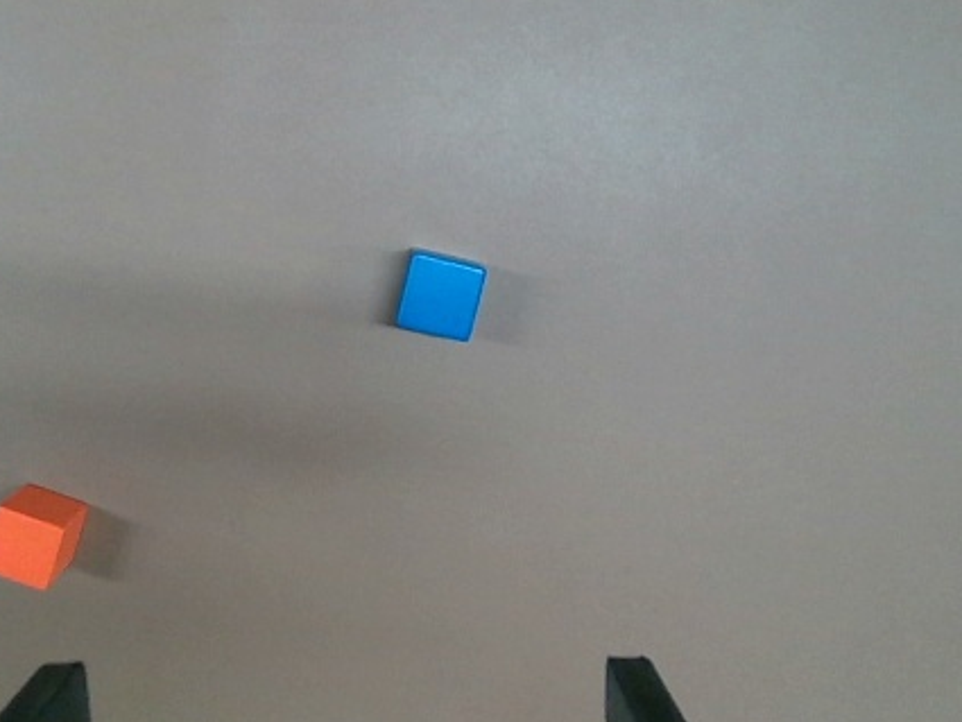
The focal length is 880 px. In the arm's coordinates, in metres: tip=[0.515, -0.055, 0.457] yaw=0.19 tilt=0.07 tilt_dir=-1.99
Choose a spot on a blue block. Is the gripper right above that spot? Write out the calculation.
Blue block: at (442, 284)
Spot straight below the gripper: (409, 334)
Gap right in the image ≈ 0.022 m
Gap up in the image ≈ 0.034 m
Image right, in the arm's axes = (cos(yaw), sin(yaw)) = (cos(0.19), sin(0.19)) = (0.982, 0.189)
Image up, in the arm's axes = (-sin(yaw), cos(yaw)) = (-0.189, 0.982)
Move = gap right × image right + gap up × image up = 0.022 × (0.982, 0.189) + 0.034 × (-0.189, 0.982) = (0.015, 0.038) m
New position = tip + move = (0.515, -0.055) + (0.015, 0.038) = (0.530, -0.017) m
Length of the move = √(0.015² + 0.038²) = 0.041 m
Lined up (within 0.02 m)? 0.041 ≥ 0.02, so no
